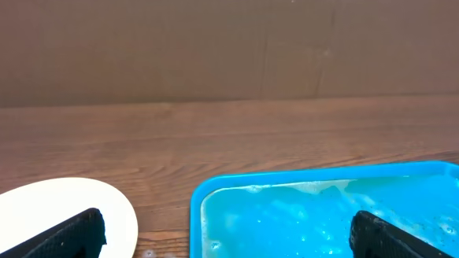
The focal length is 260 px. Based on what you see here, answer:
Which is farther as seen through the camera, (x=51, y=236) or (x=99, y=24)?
(x=99, y=24)

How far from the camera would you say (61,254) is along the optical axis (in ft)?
0.233

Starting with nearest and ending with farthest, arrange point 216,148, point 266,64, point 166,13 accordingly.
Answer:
point 216,148, point 166,13, point 266,64

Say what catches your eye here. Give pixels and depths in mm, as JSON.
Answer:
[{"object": "cardboard wall", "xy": [227, 37], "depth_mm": 552}]

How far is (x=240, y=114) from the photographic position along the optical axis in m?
0.559

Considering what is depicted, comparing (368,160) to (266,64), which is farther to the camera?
(266,64)

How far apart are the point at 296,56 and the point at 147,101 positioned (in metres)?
0.369

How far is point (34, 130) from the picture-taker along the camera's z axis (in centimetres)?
48.9

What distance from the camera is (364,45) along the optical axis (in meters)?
0.596

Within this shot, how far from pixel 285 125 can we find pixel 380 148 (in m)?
0.173

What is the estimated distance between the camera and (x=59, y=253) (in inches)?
2.76

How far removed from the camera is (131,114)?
0.552 m

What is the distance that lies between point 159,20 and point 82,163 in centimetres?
31.6

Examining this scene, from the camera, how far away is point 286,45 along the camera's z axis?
576 millimetres

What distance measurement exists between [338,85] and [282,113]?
0.624ft

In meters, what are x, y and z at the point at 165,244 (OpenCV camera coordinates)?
(-0.070, 0.125, 0.274)

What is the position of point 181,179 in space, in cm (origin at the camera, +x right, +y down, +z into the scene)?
(-7.0, 7.2, 36.9)

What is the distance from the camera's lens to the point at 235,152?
1.411ft
